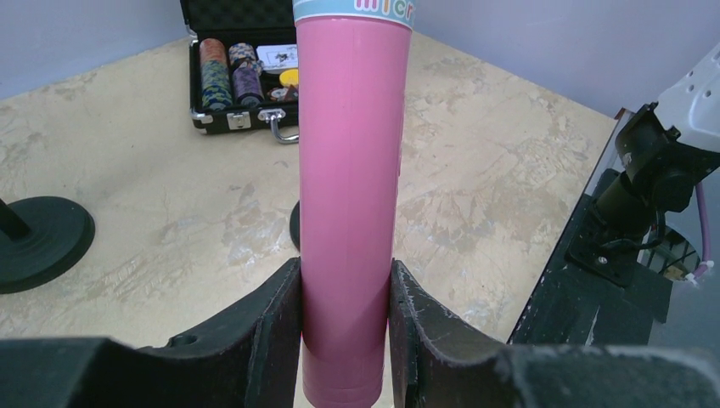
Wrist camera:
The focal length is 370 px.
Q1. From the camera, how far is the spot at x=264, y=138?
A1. 50.9 cm

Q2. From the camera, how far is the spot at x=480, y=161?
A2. 52.5 cm

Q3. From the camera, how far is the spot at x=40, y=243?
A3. 35.2 cm

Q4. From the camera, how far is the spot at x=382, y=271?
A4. 12.0 cm

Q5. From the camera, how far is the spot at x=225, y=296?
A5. 35.6 cm

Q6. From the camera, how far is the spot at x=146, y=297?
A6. 34.6 cm

